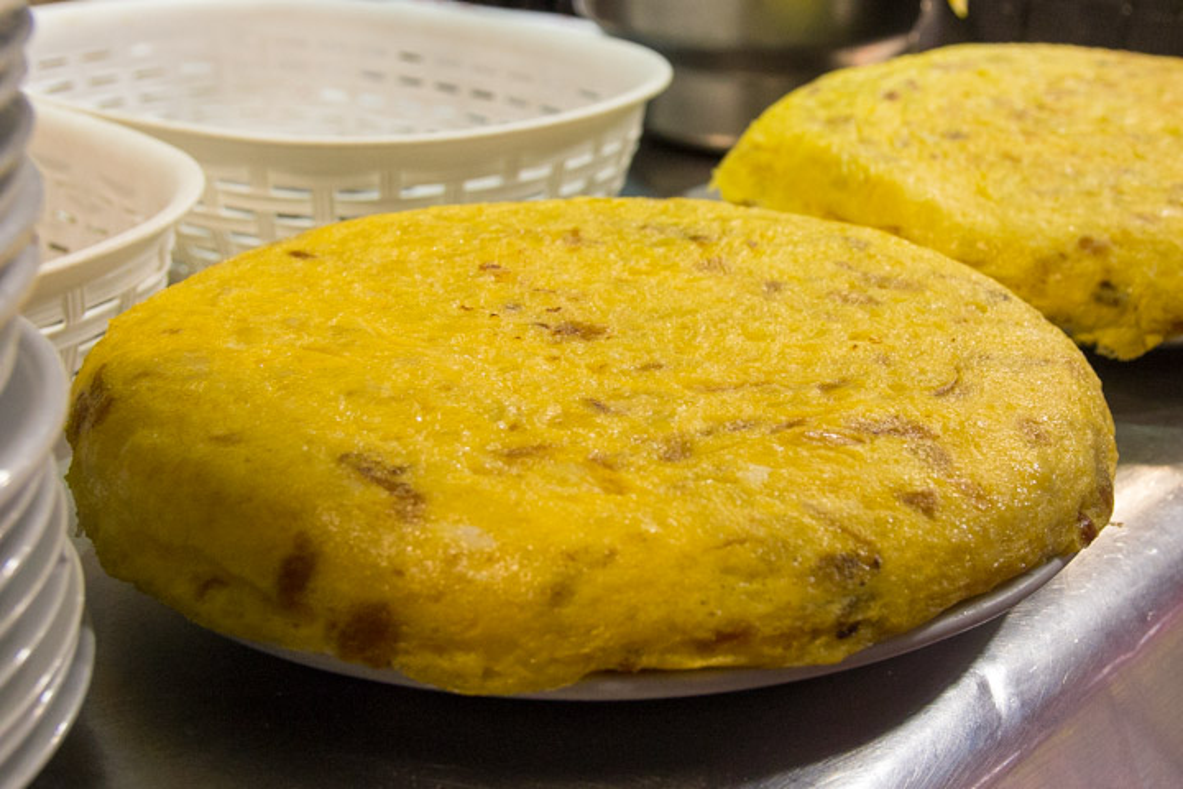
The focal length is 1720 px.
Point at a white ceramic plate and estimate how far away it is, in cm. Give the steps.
Position in the image: (730, 676)
Edges: (243, 643), (1065, 564)
Span in pixels = √((1065 - 243)² + (643 - 564)²) = 826 px
True span ≈ 19.7 cm
Depth = focal length × true span / span in pixels = 1720 × 19.7 / 826 = 41.0 cm
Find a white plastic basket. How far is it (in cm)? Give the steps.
Position in the image: (102, 224)
Edges: (76, 369), (119, 125)
Span in pixels = √((119 - 76)² + (369 - 125)²) = 248 px
True span ≈ 8.9 cm
Depth = focal length × true span / span in pixels = 1720 × 8.9 / 248 = 61.7 cm
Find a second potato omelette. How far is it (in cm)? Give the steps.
Position in the image: (585, 438)
Edges: (76, 446), (1111, 429)
Span in pixels = √((1111 - 76)² + (446 - 429)²) = 1035 px
True span ≈ 26.3 cm
Depth = focal length × true span / span in pixels = 1720 × 26.3 / 1035 = 43.7 cm
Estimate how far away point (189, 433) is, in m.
0.427
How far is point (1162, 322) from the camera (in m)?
0.581
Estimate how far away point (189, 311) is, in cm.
48.0
